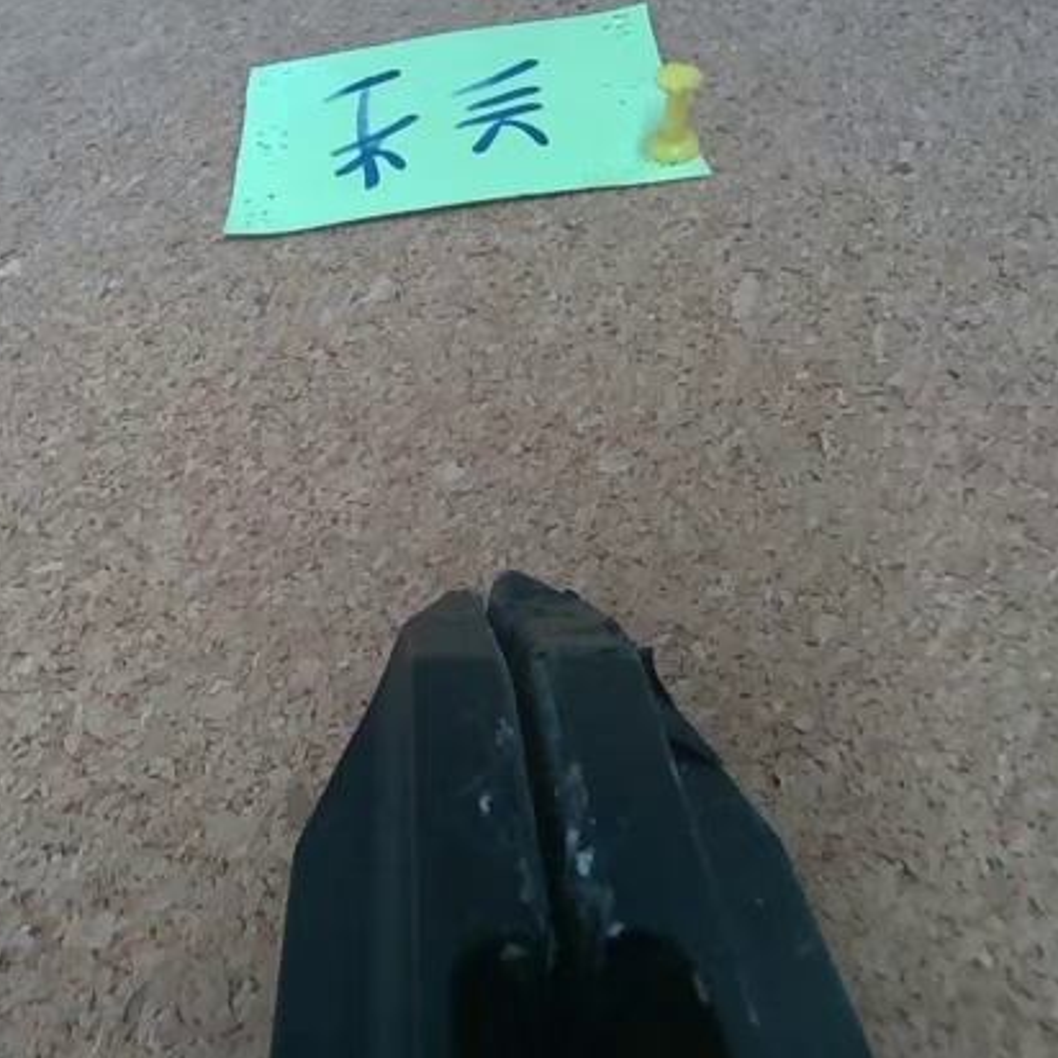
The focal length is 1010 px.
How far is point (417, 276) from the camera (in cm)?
14.3
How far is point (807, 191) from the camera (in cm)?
14.1
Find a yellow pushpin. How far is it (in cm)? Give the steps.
Location: (676, 145)
Edge pixels: (671, 163), (678, 63)
Apparent span = sqrt((678 - 671)^2 + (163 - 63)^2) = 100 px
Actual span: about 1.4 cm
Distance = focal length * actual span / apparent span = 1010 * 1.4 / 100 = 14.1 cm
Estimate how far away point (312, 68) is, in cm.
18.1
